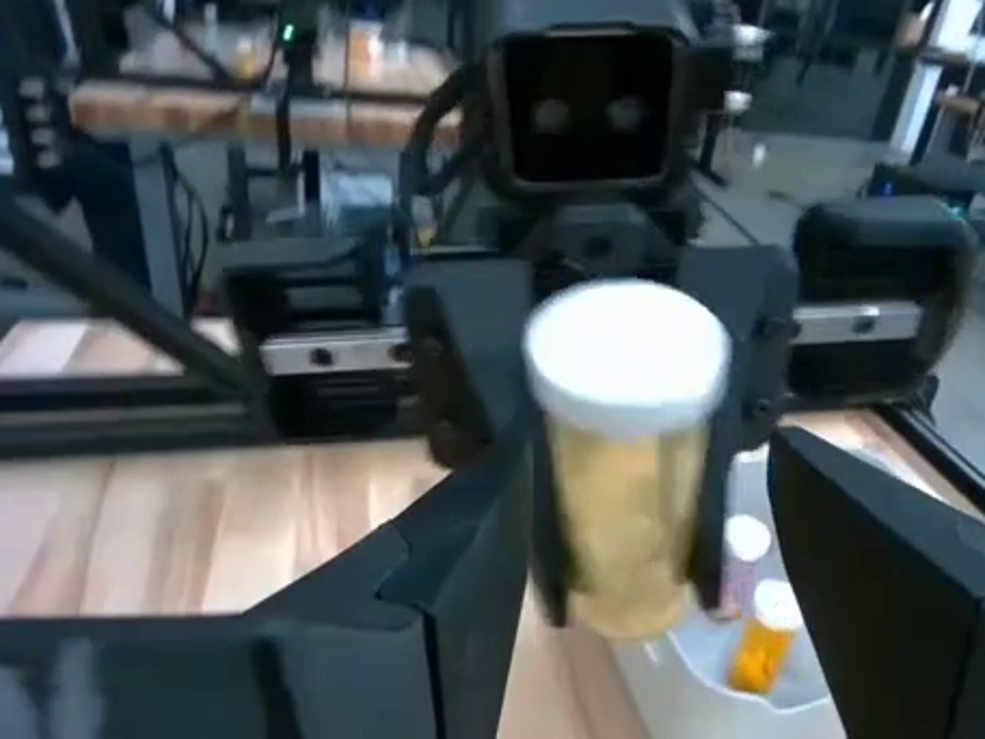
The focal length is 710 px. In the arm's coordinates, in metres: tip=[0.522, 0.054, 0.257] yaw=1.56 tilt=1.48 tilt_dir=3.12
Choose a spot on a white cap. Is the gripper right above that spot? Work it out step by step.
White cap: pixel (629, 346)
Spot straight below the gripper: (652, 524)
Offset right in the image ≈ -0.007 m
Offset up in the image ≈ 0.009 m
Image right, in the arm's axes = (cos(yaw), sin(yaw)) = (cos(1.56), sin(1.56)) = (0.011, 1.000)
Image up, in the arm's axes = (-sin(yaw), cos(yaw)) = (-1.000, 0.011)
Move = offset right · image right + offset up · image up = -0.007 · (0.011, 1.000) + 0.009 · (-1.000, 0.011) = (-0.009, -0.007) m
Target = tip + move = (0.522, 0.054) + (-0.009, -0.007) = (0.513, 0.047) m
Distance to move = √((-0.009)² + (-0.007)²) = 0.011 m
Lined up (within 0.02 m)? 0.011 < 0.02, so yes
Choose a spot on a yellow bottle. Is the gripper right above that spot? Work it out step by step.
Yellow bottle: pixel (778, 621)
Spot straight below the gripper: (652, 524)
Offset right in the image ≈ 0.105 m
Offset up in the image ≈ 0.160 m (measured parallel to the ground, though from here the point appears below the landing spot)
Image right, in the arm's axes = (cos(yaw), sin(yaw)) = (cos(1.56), sin(1.56)) = (0.011, 1.000)
Image up, in the arm's axes = (-sin(yaw), cos(yaw)) = (-1.000, 0.011)
Move = offset right · image right + offset up · image up = 0.105 · (0.011, 1.000) + 0.160 · (-1.000, 0.011) = (-0.159, 0.107) m
Target = tip + move = (0.522, 0.054) + (-0.159, 0.107) = (0.363, 0.161) m
Distance to move = √((-0.159)² + 0.107²) = 0.192 m
Lined up (within 0.02 m)? 0.192 ≥ 0.02, so no
